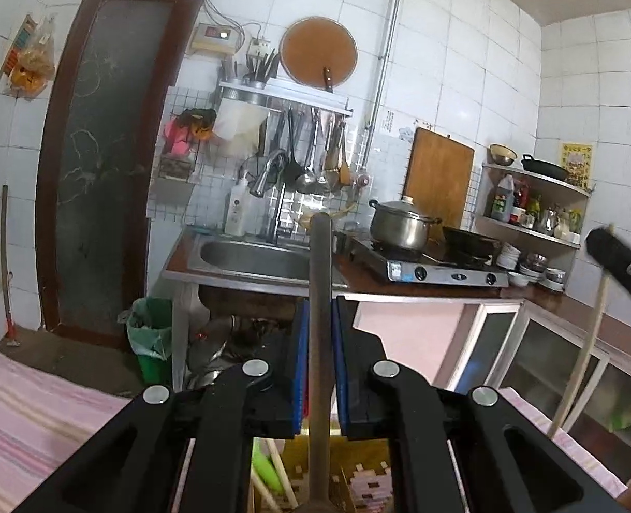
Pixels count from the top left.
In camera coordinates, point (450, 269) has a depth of 1.20 metres.
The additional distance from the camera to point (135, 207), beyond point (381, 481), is 1.04 metres.
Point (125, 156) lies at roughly 1.20 metres from the camera.
